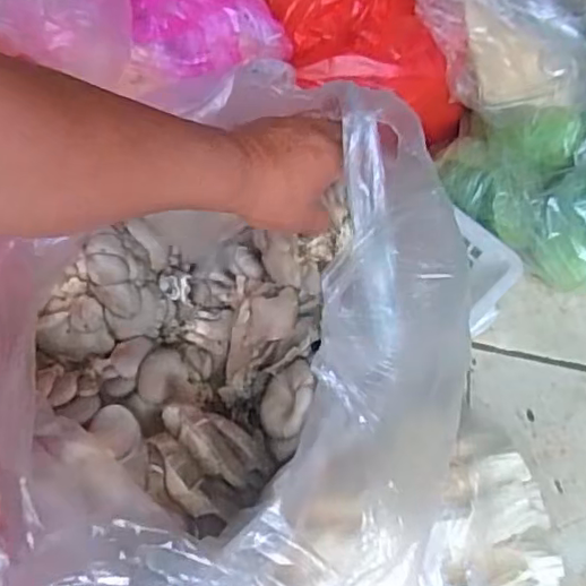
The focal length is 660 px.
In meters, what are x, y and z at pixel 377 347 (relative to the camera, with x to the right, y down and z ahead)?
(0.051, 0.033, 0.406)

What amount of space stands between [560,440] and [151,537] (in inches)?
20.51

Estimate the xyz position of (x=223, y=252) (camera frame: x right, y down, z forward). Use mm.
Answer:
(-69, -40, 648)

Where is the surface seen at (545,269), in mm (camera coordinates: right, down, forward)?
(295, -28, 777)

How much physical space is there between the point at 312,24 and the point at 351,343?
1.689ft

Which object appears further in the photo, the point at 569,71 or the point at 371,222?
the point at 569,71

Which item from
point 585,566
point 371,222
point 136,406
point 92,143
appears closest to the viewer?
point 92,143

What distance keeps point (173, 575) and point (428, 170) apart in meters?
0.294

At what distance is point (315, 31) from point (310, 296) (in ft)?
1.171

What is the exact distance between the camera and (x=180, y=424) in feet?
1.809

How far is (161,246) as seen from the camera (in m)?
0.641

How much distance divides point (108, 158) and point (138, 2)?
361 millimetres

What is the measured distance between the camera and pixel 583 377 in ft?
2.518

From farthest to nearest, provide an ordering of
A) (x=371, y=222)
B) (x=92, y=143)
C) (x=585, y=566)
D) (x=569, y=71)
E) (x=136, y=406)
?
(x=569, y=71) → (x=585, y=566) → (x=136, y=406) → (x=371, y=222) → (x=92, y=143)

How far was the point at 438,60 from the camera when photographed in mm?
742

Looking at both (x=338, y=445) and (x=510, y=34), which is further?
(x=510, y=34)

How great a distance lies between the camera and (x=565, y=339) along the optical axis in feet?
2.612

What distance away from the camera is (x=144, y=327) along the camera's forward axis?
0.638 meters

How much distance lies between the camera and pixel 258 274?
2.129 ft

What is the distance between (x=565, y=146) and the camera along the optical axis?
0.801 meters

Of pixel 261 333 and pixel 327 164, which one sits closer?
pixel 327 164

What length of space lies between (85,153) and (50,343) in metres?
0.386

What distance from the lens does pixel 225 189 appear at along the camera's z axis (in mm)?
393
